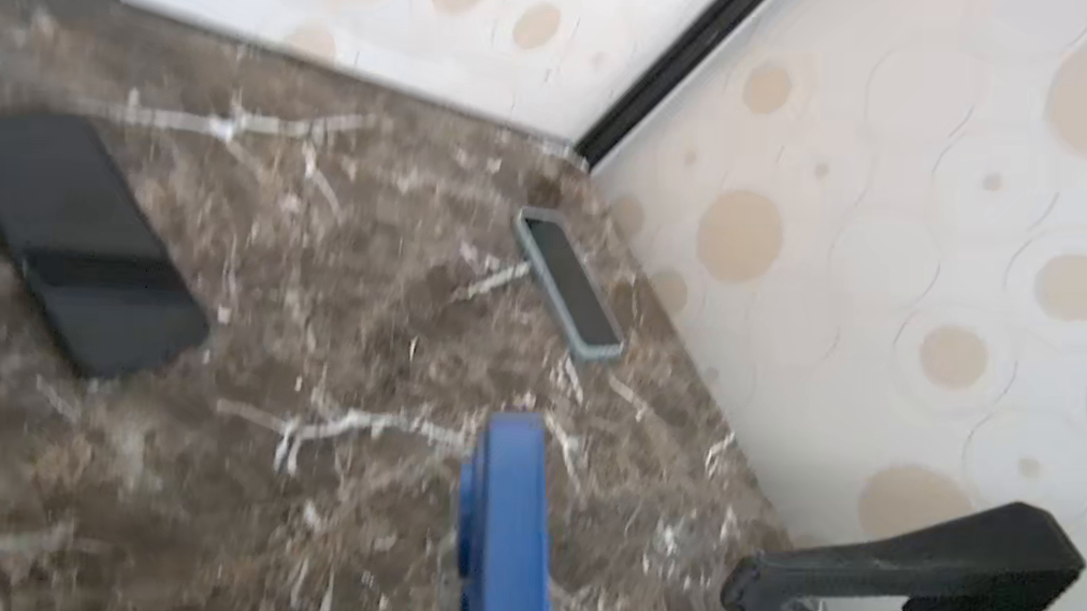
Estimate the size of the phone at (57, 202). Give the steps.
True span ~ 15.3 cm
Edges: (4, 113), (153, 365)
Span in the image = sqrt((153 - 4)**2 + (365 - 113)**2) = 293 px
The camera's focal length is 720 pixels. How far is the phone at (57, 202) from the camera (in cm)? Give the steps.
Distance = focal length * true span / span in the image = 720 * 15.3 / 293 = 37.6 cm
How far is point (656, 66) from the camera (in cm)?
89.7
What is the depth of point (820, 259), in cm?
79.2
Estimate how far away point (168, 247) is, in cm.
42.0
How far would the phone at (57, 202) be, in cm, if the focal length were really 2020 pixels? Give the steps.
Distance = focal length * true span / span in the image = 2020 * 15.3 / 293 = 105.5 cm
